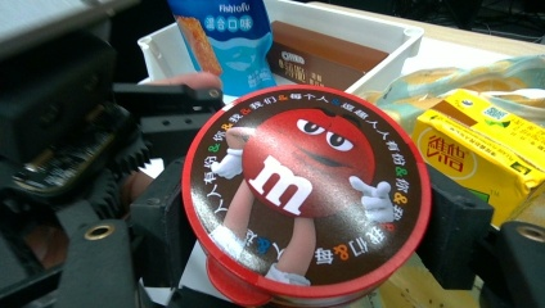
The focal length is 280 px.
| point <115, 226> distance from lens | 6 cm |
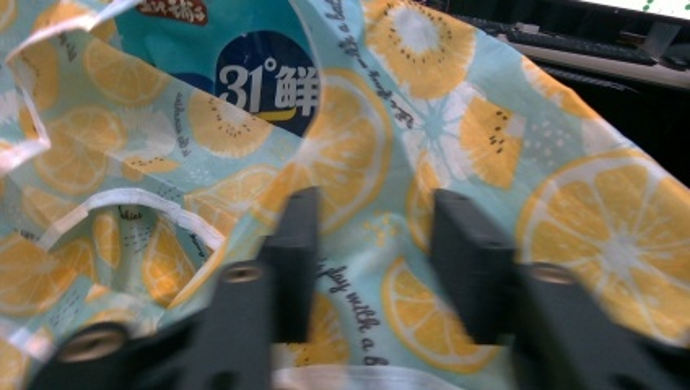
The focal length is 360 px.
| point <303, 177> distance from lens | 11 cm |
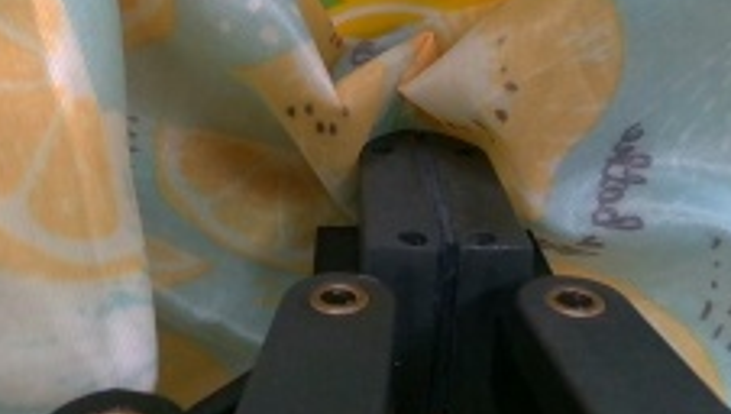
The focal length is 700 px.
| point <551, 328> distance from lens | 7 cm |
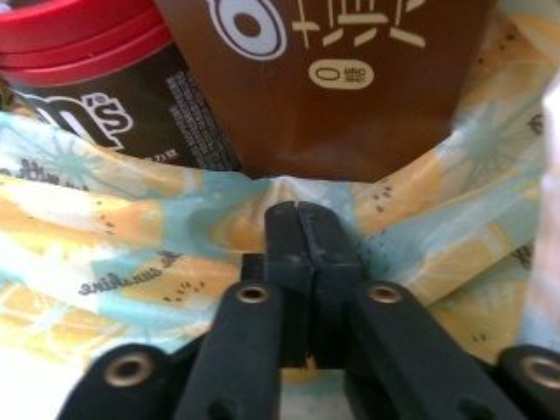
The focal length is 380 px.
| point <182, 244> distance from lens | 13 cm |
